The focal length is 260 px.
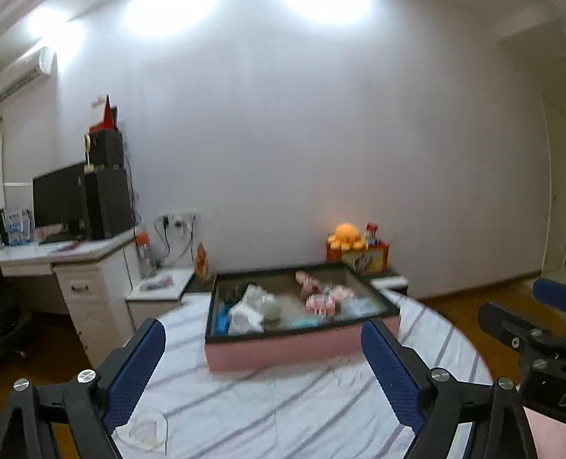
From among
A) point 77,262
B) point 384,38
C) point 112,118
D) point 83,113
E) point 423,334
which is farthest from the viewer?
point 384,38

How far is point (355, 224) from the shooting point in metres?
1.555

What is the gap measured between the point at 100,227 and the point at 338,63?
1.631m

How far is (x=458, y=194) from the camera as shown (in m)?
1.590

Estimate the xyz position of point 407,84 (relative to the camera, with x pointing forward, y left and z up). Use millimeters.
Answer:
(1415, -843, 975)

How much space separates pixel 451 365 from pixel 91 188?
144.7 cm

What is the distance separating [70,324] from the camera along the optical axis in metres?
1.478

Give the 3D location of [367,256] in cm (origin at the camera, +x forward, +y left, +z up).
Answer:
(136.6, -45.5, -14.1)

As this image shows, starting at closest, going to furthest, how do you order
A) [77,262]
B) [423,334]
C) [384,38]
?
[423,334]
[77,262]
[384,38]

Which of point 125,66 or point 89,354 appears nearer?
point 89,354

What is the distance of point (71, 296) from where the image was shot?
916 millimetres

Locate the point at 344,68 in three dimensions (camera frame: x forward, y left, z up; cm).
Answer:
(136.7, -39.6, 99.3)

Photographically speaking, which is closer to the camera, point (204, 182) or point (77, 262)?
point (77, 262)

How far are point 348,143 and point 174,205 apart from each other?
1072mm

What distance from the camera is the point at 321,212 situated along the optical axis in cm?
151.9

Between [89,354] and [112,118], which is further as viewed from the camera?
[112,118]

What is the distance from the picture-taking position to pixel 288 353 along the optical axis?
0.317 m

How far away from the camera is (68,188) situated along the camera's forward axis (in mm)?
1165

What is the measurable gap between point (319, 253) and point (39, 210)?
185.7cm

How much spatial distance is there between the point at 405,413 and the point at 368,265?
4.561ft

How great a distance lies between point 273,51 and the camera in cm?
130.8

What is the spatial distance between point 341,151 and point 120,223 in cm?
129.4

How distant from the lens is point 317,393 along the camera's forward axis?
0.866 feet
